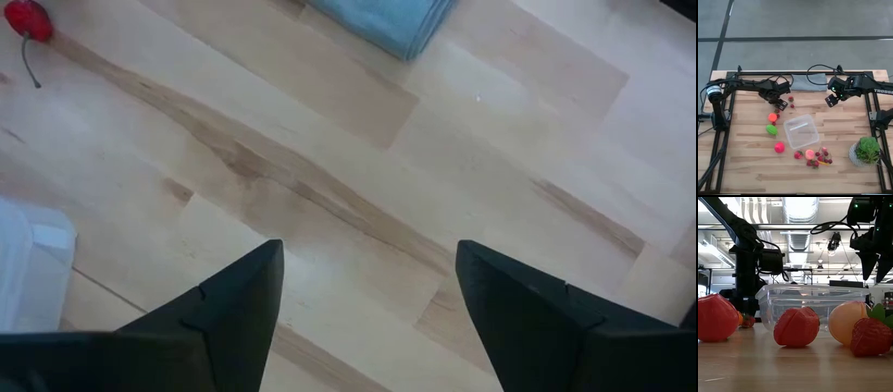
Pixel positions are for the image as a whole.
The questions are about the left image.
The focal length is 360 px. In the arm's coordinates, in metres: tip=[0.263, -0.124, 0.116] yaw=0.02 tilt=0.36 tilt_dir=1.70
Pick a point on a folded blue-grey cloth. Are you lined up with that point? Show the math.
Folded blue-grey cloth: pixel (380, 21)
Where the gripper would land: (370, 223)
Offset right in the image ≈ 0.006 m
Offset up in the image ≈ 0.127 m
Image right, in the arm's axes = (cos(yaw), sin(yaw)) = (cos(0.02), sin(0.02)) = (1.000, 0.020)
Image up, in the arm's axes = (-sin(yaw), cos(yaw)) = (-0.020, 1.000)
Move = offset right × image right + offset up × image up = 0.006 × (1.000, 0.020) + 0.127 × (-0.020, 1.000) = (0.003, 0.127) m
Goal = tip + move = (0.263, -0.124) + (0.003, 0.127) = (0.266, 0.003) m
Length of the move = √(0.003² + 0.127²) = 0.127 m
Lined up (within 0.02 m)? 0.127 ≥ 0.02, so no
